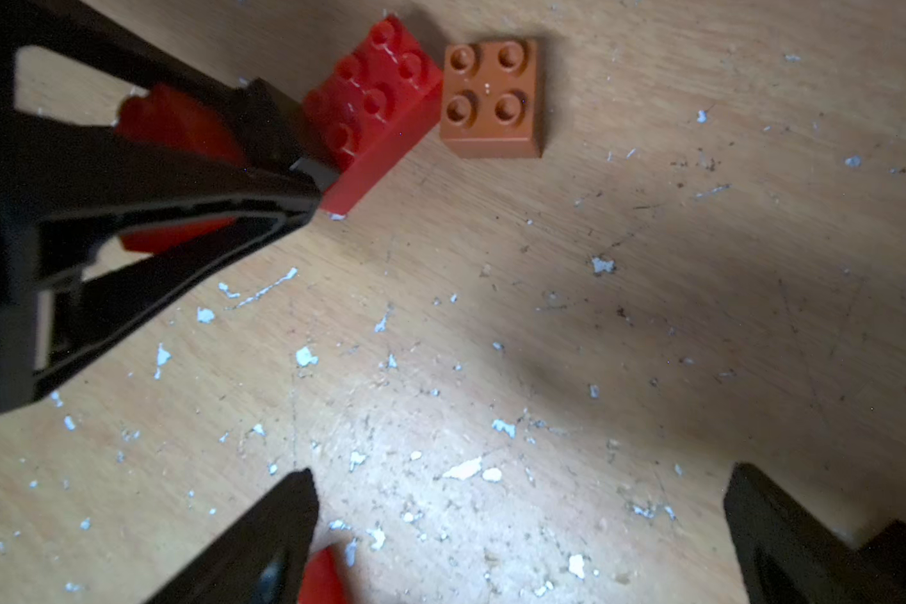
> Distance of the red brick located at x=377, y=98 from the lens in cm? Reply in plain English.
14.3 centimetres, roughly.
> how about the red brick located at x=377, y=98, up or down from the gripper axis in the gripper cam? Reply in plain English.
Up, in its own frame.
> Do we move right or left to line up with the red brick located at x=377, y=98? Reply in plain English.
Left, I think.
